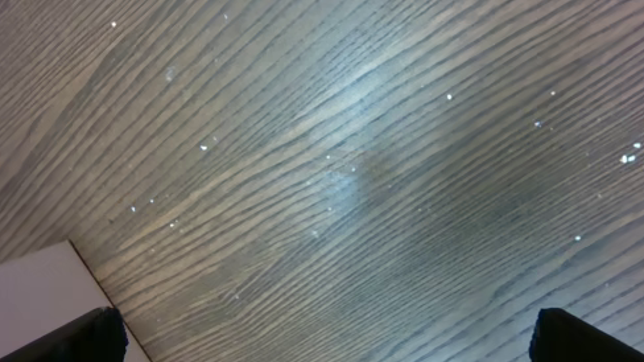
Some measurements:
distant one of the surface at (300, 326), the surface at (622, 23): The surface at (300, 326)
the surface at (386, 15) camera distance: 27 cm
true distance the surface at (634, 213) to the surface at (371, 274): 16 cm
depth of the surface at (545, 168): 26 cm
